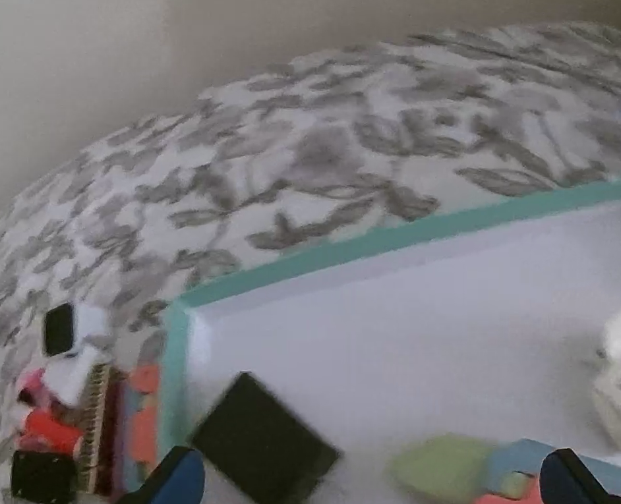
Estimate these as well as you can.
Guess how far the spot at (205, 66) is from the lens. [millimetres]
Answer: Approx. 469mm
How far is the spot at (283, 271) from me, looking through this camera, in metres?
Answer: Approx. 0.200m
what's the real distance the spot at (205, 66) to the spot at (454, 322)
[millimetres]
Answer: Approx. 449mm
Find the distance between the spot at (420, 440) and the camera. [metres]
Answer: Approx. 0.148m
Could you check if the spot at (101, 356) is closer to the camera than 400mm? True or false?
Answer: True
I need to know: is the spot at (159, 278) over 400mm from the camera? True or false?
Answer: False
